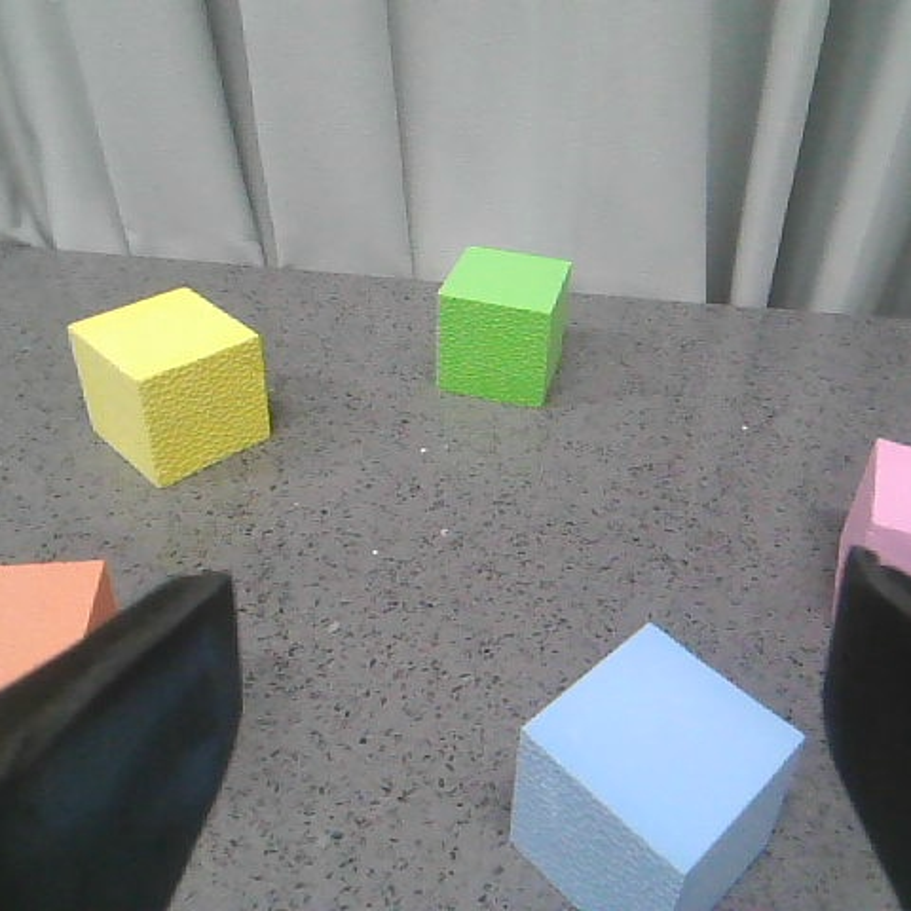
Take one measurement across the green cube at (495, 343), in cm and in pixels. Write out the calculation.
Physical size ≈ 8.1 cm
Edge pixels: (487, 397), (511, 253)
Size in the image = √((511 − 487)² + (397 − 253)²) = 146 px
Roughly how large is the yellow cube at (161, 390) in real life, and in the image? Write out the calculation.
Physical size ≈ 8.8 cm
Edge pixels: (90, 414), (263, 356)
Size in the image = √((263 − 90)² + (414 − 356)²) = 182 px
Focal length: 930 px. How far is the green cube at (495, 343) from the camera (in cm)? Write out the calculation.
Depth = focal length × physical size ÷ size in the image = 930 × 8.1 ÷ 146 = 51.6 cm
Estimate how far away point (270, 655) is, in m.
0.36
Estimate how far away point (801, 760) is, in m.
0.34
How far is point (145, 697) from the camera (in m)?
0.08
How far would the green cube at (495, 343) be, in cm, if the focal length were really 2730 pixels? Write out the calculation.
Depth = focal length × physical size ÷ size in the image = 2730 × 8.1 ÷ 146 = 151.5 cm
